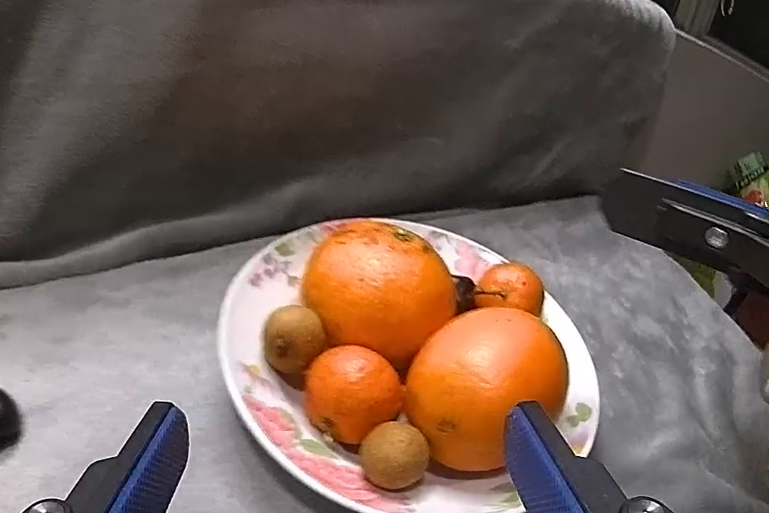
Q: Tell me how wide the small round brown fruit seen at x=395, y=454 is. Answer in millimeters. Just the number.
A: 25
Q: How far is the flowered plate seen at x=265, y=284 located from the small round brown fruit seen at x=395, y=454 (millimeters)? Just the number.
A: 109
